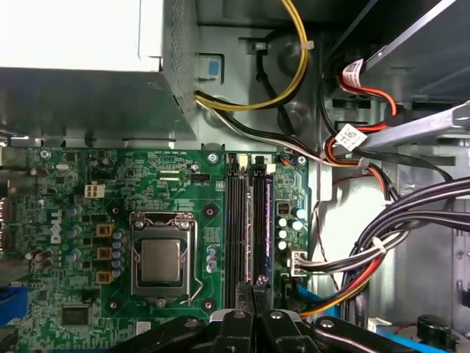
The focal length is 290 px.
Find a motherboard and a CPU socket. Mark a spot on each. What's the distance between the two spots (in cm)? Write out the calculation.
Motherboard: pixel (131, 240), depth ≈ 23.0 cm
CPU socket: pixel (164, 235), depth ≈ 22.8 cm
Gap in the image plane ≈ 2.7 cm
Depth gap = 23.0 − 22.8 = 0.2 cm
Total distance = √(gap in the image plane² + depth gap²) = √(2.7² + 0.2²) = 2.7 cm
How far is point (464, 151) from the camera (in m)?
0.205
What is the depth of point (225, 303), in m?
0.233
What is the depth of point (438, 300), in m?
0.263
